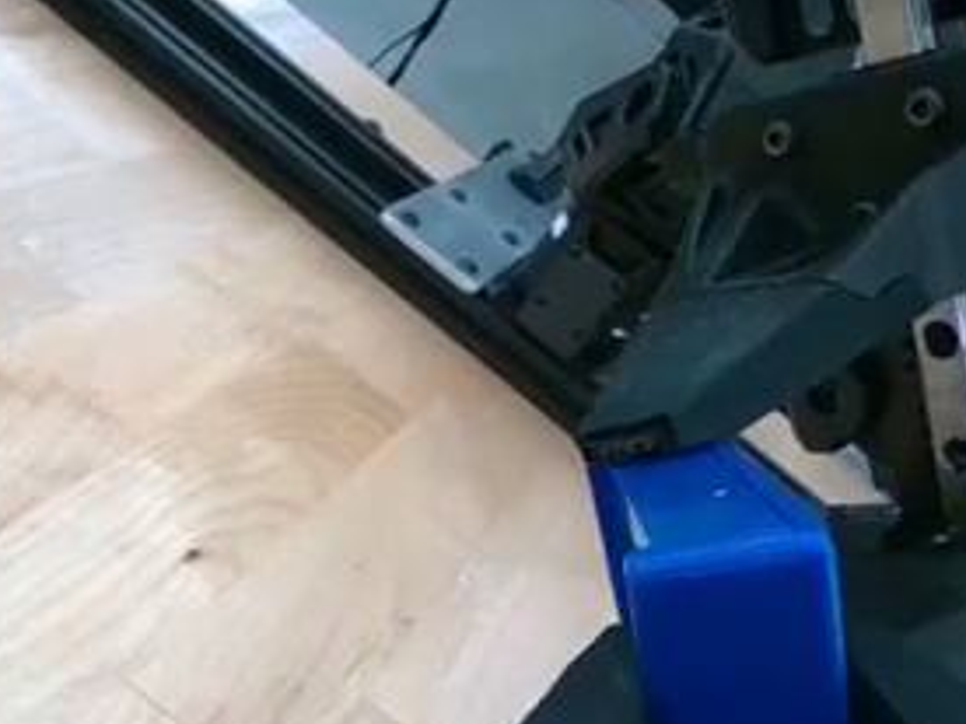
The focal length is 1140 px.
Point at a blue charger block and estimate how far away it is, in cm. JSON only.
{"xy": [719, 547], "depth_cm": 8.6}
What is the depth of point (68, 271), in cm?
34.8
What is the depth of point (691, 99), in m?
0.422
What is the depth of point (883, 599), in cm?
16.7
